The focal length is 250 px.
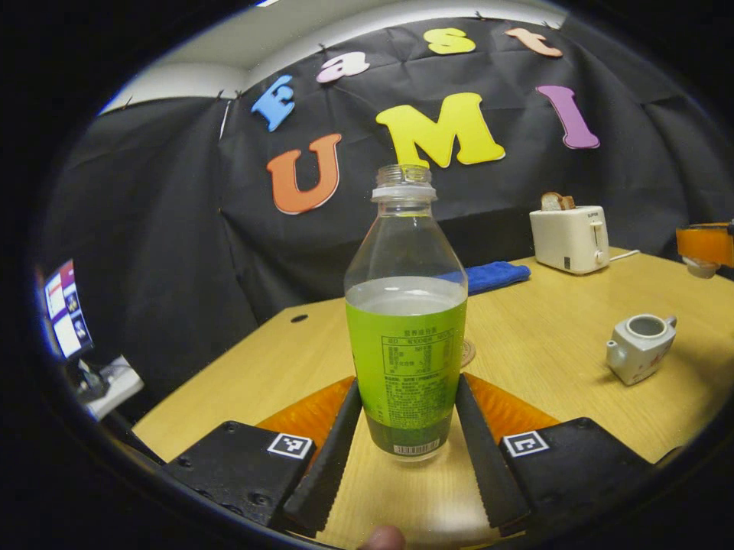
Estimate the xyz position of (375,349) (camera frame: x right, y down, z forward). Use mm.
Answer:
(3, 37, 102)

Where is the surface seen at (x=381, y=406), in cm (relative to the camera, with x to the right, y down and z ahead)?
(0.5, 7.7, 10.9)

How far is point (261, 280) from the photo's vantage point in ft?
2.777

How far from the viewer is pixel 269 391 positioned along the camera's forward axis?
30.8 centimetres

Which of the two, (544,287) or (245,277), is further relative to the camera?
(245,277)

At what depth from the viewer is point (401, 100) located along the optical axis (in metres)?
0.567

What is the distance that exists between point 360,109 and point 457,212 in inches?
19.85

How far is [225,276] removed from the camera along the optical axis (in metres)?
0.804

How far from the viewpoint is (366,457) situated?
160mm

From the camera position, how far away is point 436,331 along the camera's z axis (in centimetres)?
9.6

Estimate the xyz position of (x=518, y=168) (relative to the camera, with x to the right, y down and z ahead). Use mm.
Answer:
(398, -340, 515)

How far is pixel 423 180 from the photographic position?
4.17 inches

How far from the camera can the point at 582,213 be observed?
1.058 ft

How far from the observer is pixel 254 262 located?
84.0 centimetres

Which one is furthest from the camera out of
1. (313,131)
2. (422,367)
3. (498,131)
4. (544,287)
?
(313,131)

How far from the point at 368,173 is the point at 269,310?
25.28 inches

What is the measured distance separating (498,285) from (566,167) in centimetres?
47.1

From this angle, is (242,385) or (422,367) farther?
(242,385)

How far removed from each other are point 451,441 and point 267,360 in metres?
0.372

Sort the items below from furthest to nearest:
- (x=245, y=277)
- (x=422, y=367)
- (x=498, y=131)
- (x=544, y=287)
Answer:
(x=245, y=277) > (x=498, y=131) > (x=544, y=287) > (x=422, y=367)

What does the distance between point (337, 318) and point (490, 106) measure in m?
0.808

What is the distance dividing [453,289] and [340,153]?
739 mm

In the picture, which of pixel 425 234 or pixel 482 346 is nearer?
pixel 425 234
